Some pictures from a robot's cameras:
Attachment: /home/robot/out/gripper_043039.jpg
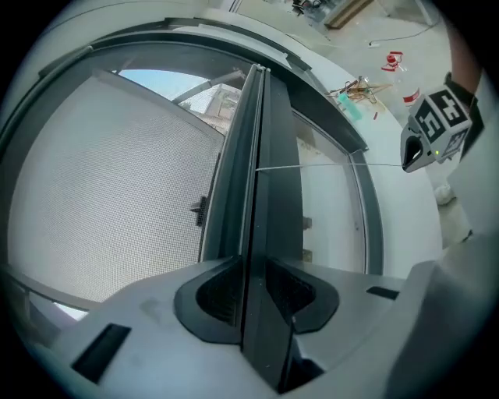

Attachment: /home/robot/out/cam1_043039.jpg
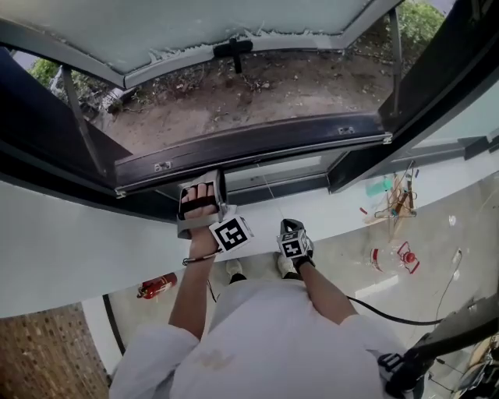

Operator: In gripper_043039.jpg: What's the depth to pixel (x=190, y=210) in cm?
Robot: 41.5 centimeters
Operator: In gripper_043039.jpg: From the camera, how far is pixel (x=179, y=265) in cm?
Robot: 35.3 centimeters
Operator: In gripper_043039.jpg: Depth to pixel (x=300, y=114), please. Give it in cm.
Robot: 37.4 centimeters
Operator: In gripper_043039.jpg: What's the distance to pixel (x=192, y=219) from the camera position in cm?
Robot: 41.9 centimeters
